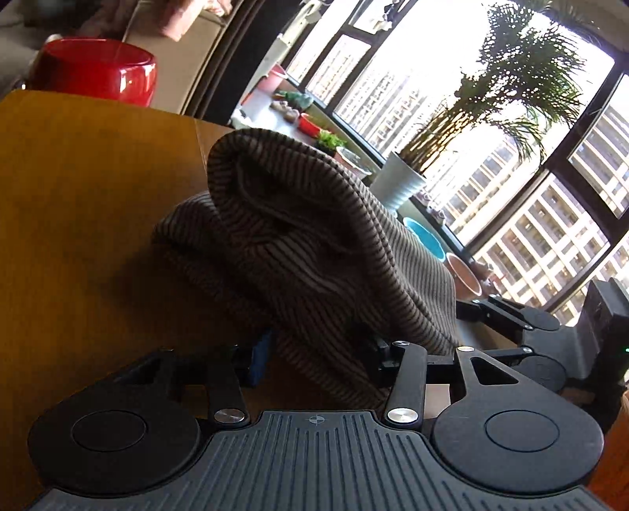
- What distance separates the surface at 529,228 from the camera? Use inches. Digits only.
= 62.5
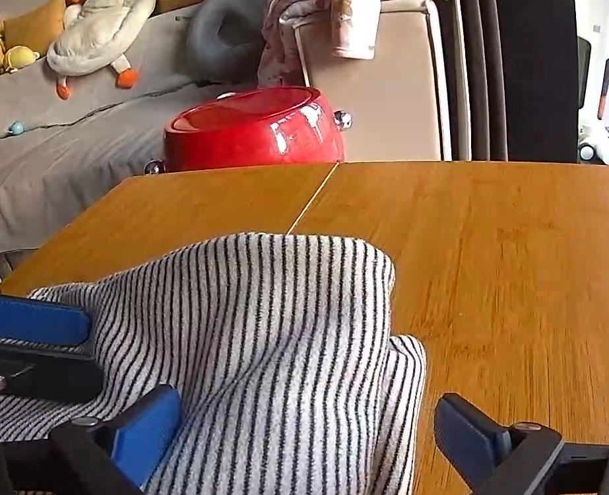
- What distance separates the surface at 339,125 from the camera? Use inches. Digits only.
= 28.2
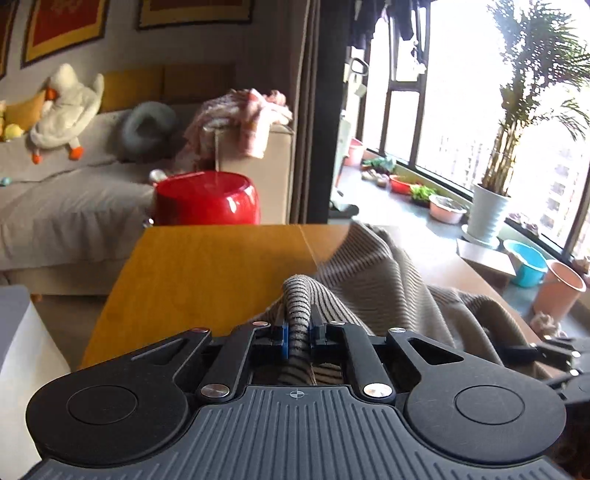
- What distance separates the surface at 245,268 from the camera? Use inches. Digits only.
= 14.3
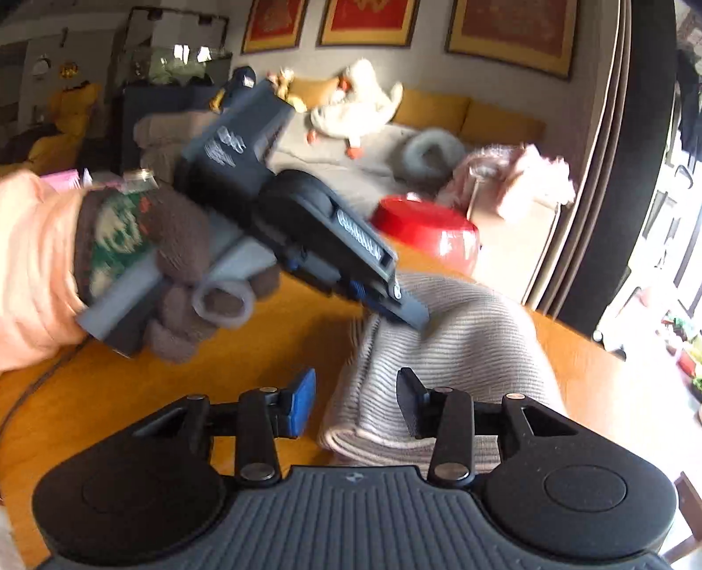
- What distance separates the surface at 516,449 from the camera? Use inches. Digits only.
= 2.3
